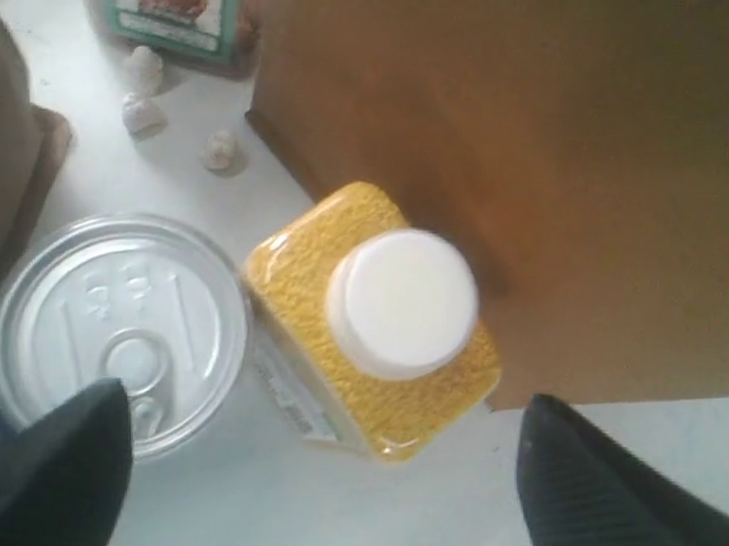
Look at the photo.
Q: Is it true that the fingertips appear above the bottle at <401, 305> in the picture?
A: No.
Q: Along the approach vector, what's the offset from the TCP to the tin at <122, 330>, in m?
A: Around 0.075 metres.
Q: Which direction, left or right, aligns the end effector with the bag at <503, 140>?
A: Right.
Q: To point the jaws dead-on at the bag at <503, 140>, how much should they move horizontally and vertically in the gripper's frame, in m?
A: Right: 0.053 metres; up: 0.044 metres.
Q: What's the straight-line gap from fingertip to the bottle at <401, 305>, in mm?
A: Around 61 millimetres.
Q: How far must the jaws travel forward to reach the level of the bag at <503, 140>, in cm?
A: Around 9.4 centimetres.
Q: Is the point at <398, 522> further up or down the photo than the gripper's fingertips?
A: Down.
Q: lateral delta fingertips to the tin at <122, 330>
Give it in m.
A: Left: 0.065 metres.
